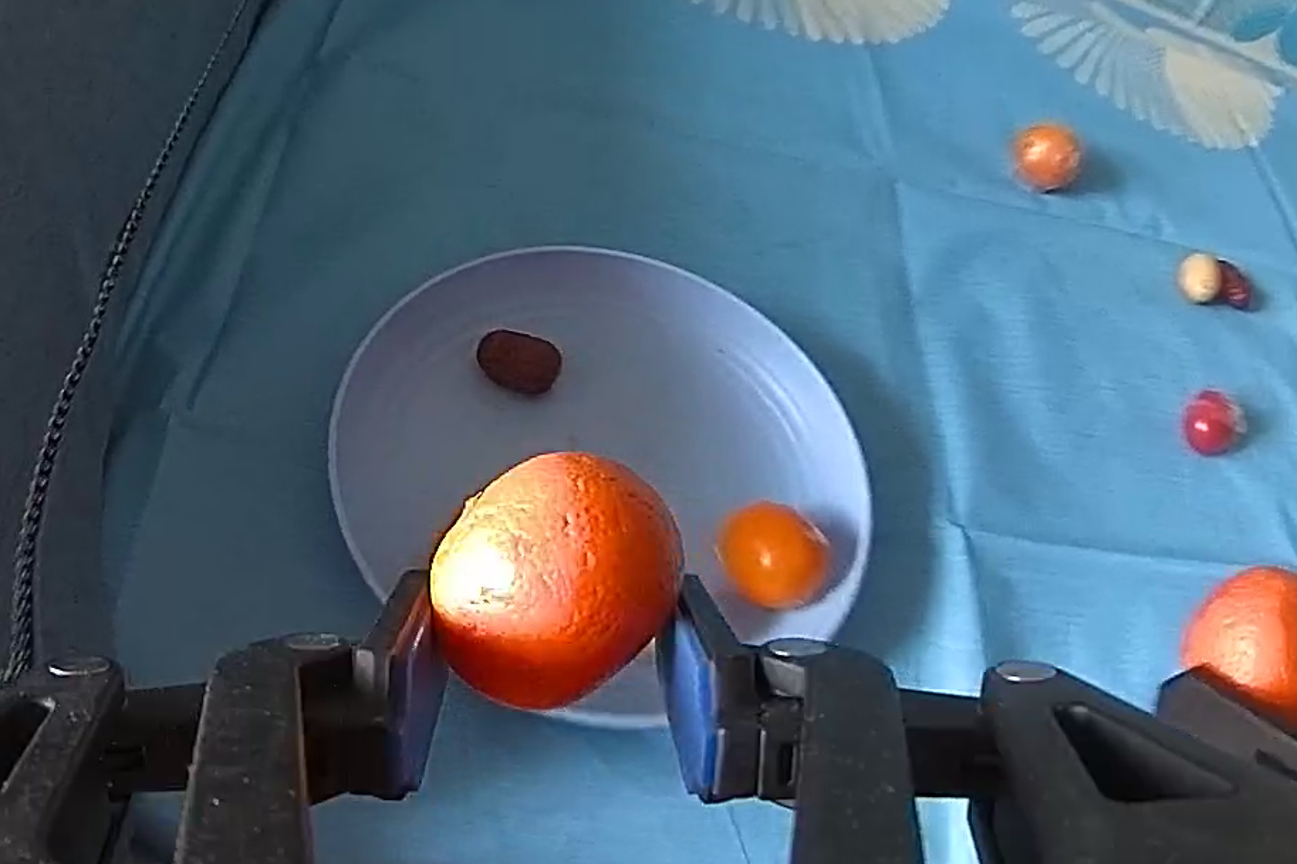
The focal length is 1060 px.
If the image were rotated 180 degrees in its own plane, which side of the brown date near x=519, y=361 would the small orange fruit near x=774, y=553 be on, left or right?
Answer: left
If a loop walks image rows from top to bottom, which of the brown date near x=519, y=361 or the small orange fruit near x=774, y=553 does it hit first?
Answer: the brown date
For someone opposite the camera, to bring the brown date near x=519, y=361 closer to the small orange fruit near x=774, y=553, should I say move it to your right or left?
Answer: left
